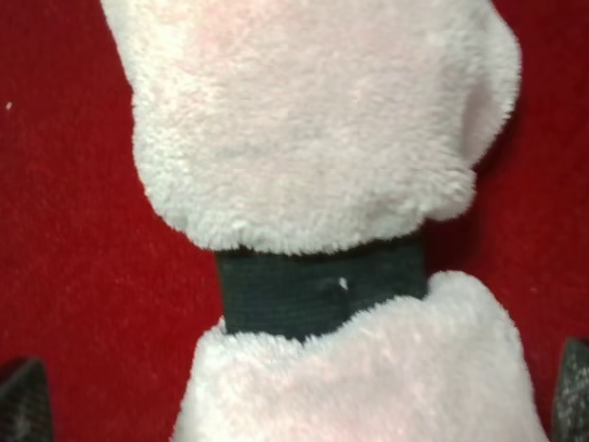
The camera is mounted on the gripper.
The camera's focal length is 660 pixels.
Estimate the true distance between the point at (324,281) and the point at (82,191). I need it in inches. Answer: 3.9 in
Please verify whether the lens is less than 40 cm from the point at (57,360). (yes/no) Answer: Yes
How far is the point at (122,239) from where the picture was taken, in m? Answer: 0.213 m
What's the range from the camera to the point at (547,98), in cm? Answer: 21.1 cm
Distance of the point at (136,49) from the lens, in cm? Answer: 14.2 cm
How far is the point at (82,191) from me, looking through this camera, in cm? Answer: 21.2 cm
